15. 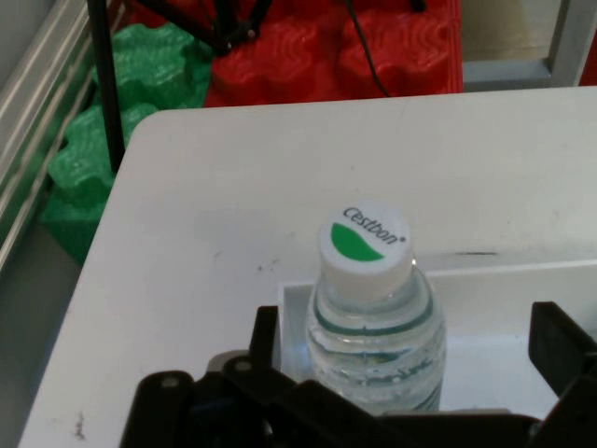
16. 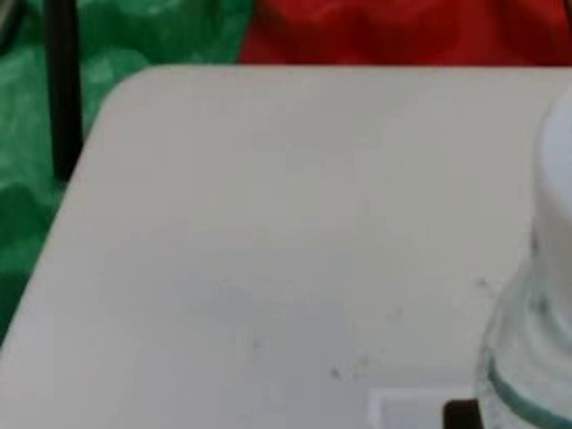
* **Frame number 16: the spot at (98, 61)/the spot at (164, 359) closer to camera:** spot at (164, 359)
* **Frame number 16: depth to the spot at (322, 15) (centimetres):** 72.8
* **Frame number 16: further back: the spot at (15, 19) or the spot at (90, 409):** spot at (15, 19)
